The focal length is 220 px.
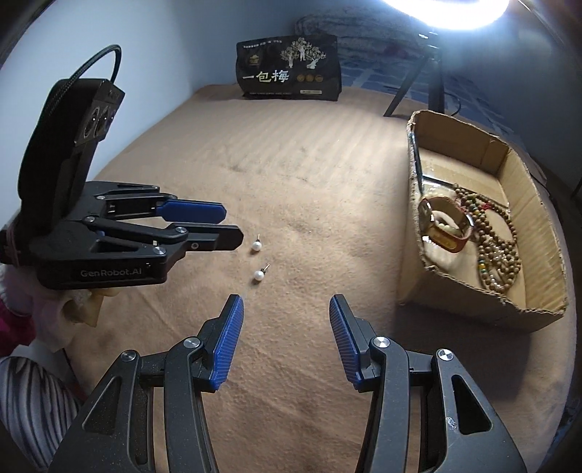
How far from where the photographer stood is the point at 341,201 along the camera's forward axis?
22.7 cm

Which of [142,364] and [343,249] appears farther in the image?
[343,249]

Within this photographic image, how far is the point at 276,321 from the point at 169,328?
0.099 meters

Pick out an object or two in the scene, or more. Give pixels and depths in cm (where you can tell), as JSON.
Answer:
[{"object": "cardboard box", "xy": [469, 287], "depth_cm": 9.2}, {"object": "watch", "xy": [446, 227]}, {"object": "tan blanket", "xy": [309, 175], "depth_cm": 25.8}]

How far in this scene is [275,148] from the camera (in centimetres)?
30.4

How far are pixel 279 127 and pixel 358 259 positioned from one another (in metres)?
0.270

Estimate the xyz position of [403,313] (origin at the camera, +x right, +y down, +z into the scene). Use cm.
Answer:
(9.2, 5.6, 15.2)

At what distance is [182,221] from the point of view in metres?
0.163

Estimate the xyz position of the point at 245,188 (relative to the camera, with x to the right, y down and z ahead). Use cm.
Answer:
(-4.9, -6.4, 25.9)

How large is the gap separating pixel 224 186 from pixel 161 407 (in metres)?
0.253

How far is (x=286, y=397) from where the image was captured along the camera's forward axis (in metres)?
0.131

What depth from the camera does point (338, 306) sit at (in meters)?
0.105

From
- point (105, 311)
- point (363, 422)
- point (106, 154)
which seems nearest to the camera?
point (363, 422)

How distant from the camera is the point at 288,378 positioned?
139 millimetres

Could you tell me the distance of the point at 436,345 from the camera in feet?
0.431

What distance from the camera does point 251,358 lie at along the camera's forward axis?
150 millimetres

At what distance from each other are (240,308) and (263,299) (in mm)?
67

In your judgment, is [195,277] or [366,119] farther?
[366,119]
